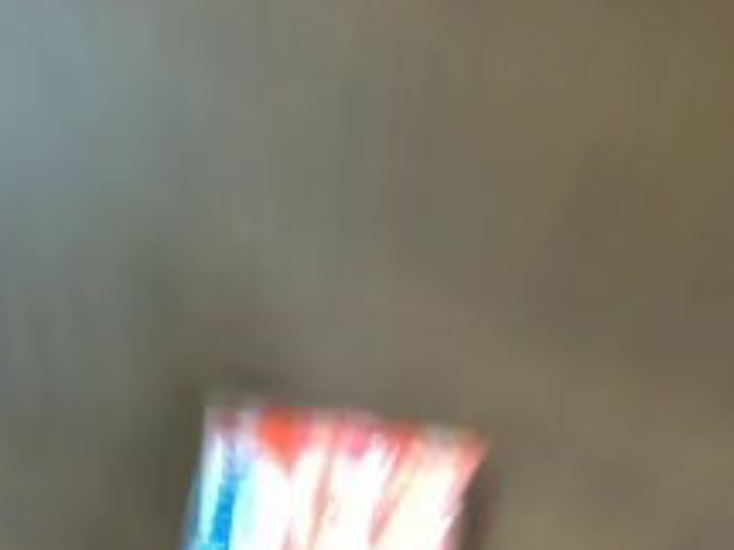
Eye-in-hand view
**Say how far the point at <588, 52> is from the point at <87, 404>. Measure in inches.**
Approximately 7.2in.

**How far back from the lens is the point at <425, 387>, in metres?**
I'd say 0.319m.

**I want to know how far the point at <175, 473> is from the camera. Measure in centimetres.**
It's about 30.9cm away.

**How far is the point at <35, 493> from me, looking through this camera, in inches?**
Estimated at 12.0in.

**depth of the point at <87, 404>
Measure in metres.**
The point at <87, 404> sits about 0.311m away.

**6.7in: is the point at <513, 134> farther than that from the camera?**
Yes.

